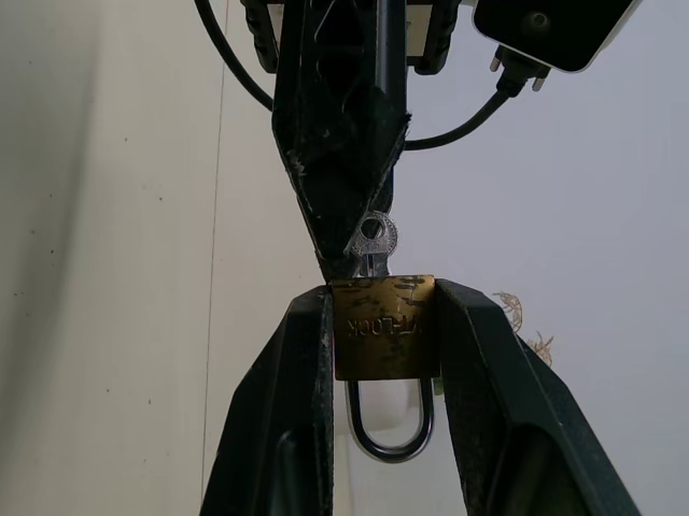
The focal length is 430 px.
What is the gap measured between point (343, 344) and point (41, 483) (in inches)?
6.85

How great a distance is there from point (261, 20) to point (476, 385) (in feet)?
0.363

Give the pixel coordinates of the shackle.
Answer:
[390, 431]

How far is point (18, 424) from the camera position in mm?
178

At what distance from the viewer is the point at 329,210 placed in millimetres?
93

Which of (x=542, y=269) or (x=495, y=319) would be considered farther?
(x=542, y=269)

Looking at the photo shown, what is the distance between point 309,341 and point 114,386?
0.207 m

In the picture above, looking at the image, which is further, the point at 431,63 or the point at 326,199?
the point at 431,63

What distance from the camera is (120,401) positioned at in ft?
0.766

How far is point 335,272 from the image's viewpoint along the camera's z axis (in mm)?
107

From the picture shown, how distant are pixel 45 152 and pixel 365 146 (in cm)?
20.6

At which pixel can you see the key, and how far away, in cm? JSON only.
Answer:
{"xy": [374, 240], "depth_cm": 10.7}

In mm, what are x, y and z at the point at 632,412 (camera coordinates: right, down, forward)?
(385, 203, 551)

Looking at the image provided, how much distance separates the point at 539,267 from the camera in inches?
23.90

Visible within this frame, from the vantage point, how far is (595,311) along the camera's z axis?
58.3 cm

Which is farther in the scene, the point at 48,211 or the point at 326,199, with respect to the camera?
the point at 48,211

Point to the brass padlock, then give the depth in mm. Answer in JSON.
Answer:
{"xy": [384, 328], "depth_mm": 96}

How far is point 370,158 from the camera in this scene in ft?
0.284

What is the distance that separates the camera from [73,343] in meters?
0.212

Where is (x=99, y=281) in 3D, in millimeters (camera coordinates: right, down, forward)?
(-134, 13, 236)
